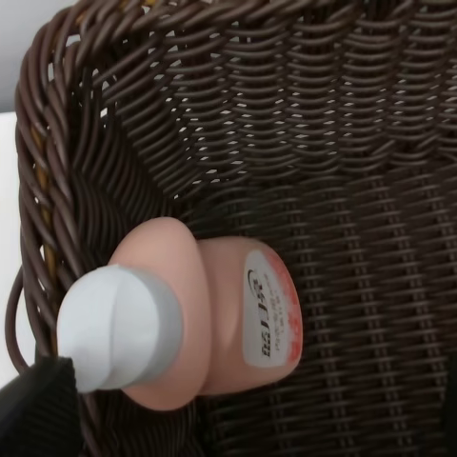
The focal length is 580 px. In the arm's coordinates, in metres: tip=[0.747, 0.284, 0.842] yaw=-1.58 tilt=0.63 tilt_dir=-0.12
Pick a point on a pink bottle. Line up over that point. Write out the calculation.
Pink bottle: at (220, 328)
Going straight down, the gripper lands at: (241, 370)
Error right in the picture ~ -0.007 m
Error up in the picture ~ 0.012 m
Picture right, in the arm's axes = (cos(yaw), sin(yaw)) = (cos(-1.58), sin(-1.58)) = (-0.009, -1.000)
Picture up, in the arm's axes = (-sin(yaw), cos(yaw)) = (1.000, -0.009)
Move = error right * picture right + error up * picture up = -0.007 * (-0.009, -1.000) + 0.012 * (1.000, -0.009) = (0.012, 0.007) m
New position = tip + move = (0.747, 0.284) + (0.012, 0.007) = (0.759, 0.291) m
Length of the move = sqrt(0.012**2 + 0.007**2) = 0.014 m
Already lined up (within 0.02 m)? 0.014 < 0.02, so yes
